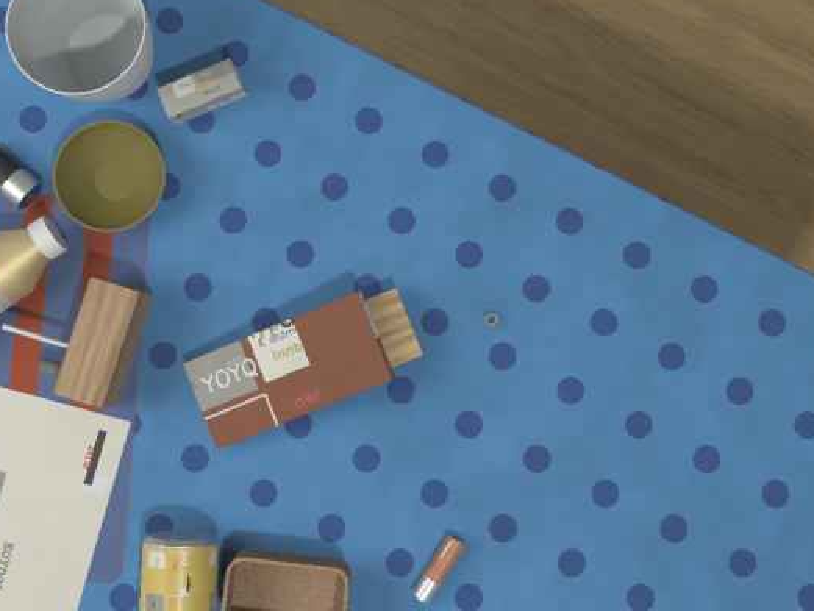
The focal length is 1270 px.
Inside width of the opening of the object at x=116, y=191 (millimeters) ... 78
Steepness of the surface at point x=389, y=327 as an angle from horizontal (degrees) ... 0
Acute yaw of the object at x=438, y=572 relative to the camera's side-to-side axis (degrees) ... 57
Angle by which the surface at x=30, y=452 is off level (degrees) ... 0
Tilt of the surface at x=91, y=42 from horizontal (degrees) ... 0
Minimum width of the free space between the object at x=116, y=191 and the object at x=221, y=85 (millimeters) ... 20
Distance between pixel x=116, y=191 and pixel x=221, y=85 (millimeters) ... 115
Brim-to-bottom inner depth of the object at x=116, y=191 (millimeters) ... 23
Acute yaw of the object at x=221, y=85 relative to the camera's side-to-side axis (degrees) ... 23
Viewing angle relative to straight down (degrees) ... 2
